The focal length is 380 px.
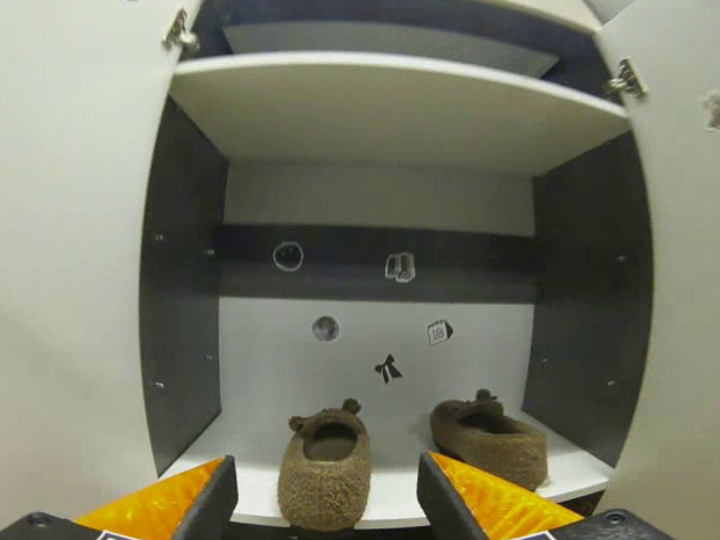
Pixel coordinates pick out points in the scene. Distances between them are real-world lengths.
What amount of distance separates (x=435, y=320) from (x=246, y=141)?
371 mm

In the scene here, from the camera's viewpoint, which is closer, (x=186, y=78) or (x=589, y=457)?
(x=186, y=78)

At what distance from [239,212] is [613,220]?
1.590 ft

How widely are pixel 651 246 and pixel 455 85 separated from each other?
0.843 feet

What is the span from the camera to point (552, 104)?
0.292m

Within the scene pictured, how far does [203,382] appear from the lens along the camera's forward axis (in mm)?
415

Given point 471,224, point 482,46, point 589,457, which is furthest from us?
point 471,224

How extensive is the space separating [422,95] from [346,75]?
0.076 meters

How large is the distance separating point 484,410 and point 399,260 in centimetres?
25.6

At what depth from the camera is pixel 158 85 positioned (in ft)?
0.831

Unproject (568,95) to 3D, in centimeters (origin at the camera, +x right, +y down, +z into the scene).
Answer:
(19.9, -19.3, 27.6)

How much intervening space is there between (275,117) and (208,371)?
35.8cm

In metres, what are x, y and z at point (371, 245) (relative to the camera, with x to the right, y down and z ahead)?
(0.016, -0.039, 0.511)

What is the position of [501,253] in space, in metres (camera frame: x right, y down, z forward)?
(0.213, -0.032, 0.531)

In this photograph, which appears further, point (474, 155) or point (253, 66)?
point (474, 155)

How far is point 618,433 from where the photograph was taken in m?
0.287

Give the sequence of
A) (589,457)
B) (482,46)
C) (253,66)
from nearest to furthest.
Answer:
(253,66) → (589,457) → (482,46)

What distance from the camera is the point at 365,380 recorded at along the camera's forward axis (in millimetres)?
483

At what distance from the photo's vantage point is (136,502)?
0.084 m

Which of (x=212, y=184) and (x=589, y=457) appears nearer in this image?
(x=589, y=457)

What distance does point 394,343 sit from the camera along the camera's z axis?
0.495 metres

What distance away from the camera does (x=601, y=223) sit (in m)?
0.381

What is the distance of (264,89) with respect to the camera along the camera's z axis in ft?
0.984
